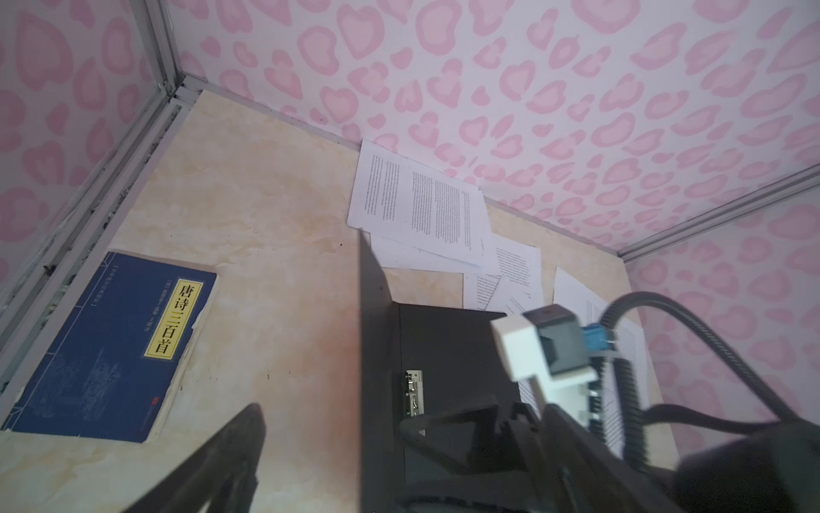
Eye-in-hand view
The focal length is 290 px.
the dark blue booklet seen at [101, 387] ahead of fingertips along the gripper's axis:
0.158 meters
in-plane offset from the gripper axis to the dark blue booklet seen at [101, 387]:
left: 0.315 meters and down: 0.167 meters
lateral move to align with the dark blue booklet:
left: 0.315 meters
